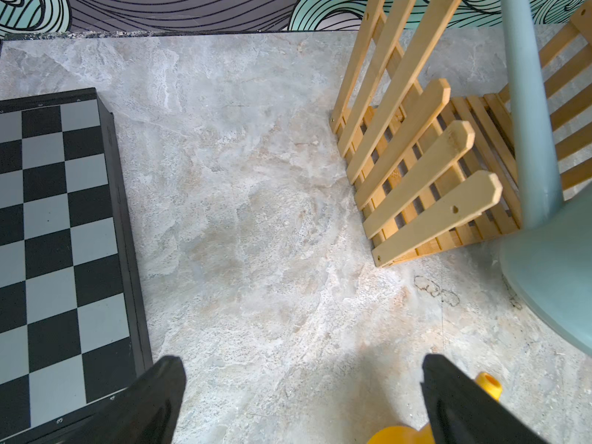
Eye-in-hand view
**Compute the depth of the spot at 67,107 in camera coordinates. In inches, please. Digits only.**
11.1

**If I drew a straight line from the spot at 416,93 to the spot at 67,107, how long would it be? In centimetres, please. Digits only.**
35.7

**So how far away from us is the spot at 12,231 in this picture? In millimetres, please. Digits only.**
230

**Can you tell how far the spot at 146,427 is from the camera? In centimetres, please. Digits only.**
7.4

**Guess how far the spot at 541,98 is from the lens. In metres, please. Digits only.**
0.227

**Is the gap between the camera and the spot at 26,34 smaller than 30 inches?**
Yes.

